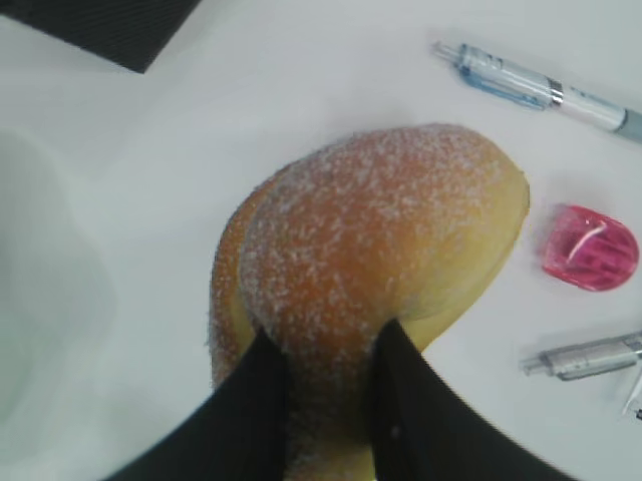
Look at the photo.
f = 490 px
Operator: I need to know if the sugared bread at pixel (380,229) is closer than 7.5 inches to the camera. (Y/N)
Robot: Y.
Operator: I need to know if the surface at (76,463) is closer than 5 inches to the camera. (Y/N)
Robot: N.
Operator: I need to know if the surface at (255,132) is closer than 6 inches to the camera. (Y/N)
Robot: N.
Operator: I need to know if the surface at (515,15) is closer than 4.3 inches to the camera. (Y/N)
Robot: N.
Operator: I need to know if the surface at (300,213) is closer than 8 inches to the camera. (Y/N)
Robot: Y.
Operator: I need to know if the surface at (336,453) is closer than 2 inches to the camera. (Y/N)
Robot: N.
